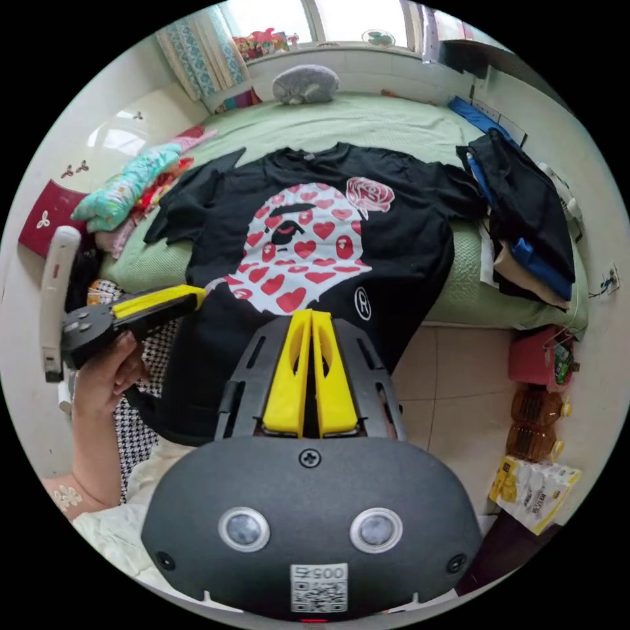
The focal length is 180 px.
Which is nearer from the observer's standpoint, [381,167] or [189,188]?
[381,167]

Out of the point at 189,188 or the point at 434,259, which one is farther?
the point at 189,188

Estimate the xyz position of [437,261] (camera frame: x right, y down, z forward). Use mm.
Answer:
(208, -94, 259)

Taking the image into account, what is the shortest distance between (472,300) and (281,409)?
394 millimetres

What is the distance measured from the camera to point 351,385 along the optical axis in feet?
0.24

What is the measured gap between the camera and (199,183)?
1.372 ft

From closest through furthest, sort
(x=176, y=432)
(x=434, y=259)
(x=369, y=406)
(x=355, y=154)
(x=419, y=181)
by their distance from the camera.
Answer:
(x=369, y=406) < (x=176, y=432) < (x=434, y=259) < (x=419, y=181) < (x=355, y=154)

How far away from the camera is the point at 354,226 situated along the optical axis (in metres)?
0.30

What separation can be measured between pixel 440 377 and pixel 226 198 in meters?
0.98

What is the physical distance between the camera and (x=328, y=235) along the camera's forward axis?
0.31 meters

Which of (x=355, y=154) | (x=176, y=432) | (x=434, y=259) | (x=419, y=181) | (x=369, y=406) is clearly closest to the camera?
(x=369, y=406)

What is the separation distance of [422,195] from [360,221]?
16.0 centimetres

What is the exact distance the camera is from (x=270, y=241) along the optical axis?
1.078 ft

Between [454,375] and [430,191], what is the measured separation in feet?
2.34

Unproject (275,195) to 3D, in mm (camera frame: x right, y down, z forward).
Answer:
(-89, -283, 367)

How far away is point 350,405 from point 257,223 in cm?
38.9

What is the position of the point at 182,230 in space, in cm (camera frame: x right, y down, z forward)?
(-35.5, -23.3, 38.3)

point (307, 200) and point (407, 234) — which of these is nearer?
point (407, 234)

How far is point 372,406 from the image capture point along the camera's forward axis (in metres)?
0.06

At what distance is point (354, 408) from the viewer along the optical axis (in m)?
0.06

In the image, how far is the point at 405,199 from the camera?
0.966ft

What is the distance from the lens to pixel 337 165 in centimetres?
35.5

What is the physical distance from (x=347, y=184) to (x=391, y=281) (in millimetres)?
255
